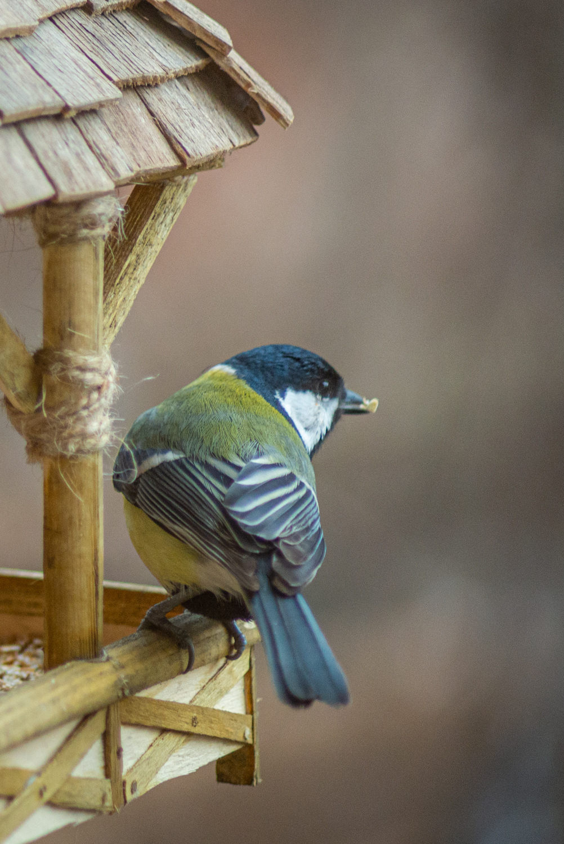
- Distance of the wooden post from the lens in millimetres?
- 380 mm.
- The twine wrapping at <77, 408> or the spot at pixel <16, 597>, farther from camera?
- The spot at pixel <16, 597>.
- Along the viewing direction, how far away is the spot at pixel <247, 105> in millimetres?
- 403 mm.
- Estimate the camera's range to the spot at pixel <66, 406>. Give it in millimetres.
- 373 mm.
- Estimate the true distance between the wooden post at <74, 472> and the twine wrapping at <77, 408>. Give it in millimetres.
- 19 mm.
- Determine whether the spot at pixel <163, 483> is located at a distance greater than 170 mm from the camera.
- Yes.
